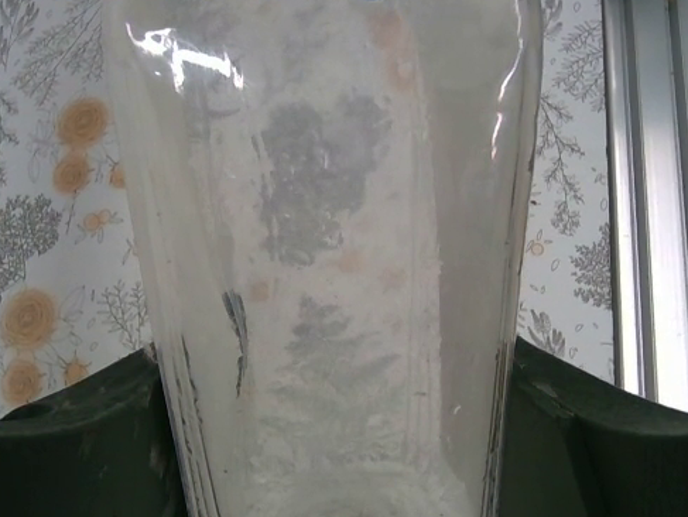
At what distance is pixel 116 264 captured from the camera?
1.237 feet

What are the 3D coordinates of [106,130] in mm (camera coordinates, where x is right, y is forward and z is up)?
(-175, 403, 94)

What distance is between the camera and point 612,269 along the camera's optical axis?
1.114 ft

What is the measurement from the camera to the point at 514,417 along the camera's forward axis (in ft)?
0.282

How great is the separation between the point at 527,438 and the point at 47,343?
1.209ft

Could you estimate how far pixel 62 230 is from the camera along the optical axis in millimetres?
388

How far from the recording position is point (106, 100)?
0.408 meters

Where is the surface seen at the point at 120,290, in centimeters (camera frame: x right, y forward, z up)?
(-15.0, 37.3, -2.1)

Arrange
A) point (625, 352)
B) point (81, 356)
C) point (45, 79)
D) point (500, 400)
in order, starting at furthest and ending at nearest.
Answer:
1. point (45, 79)
2. point (81, 356)
3. point (625, 352)
4. point (500, 400)

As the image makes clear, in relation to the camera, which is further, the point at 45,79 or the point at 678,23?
the point at 45,79

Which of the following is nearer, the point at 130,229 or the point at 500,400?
the point at 500,400

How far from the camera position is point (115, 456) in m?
0.071

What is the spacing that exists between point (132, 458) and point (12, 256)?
37.4 centimetres

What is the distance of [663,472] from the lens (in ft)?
0.154

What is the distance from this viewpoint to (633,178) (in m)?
0.351

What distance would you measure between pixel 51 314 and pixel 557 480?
0.380 m

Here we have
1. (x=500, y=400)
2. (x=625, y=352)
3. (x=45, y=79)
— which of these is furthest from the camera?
(x=45, y=79)

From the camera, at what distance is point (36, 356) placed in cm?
36.8

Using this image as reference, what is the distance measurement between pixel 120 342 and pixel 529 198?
0.281m

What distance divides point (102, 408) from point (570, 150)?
0.348 metres

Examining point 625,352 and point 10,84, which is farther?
point 10,84

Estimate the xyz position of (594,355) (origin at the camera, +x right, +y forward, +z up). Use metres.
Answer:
(0.149, 0.329, -0.057)

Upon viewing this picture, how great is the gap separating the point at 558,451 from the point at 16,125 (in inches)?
18.06
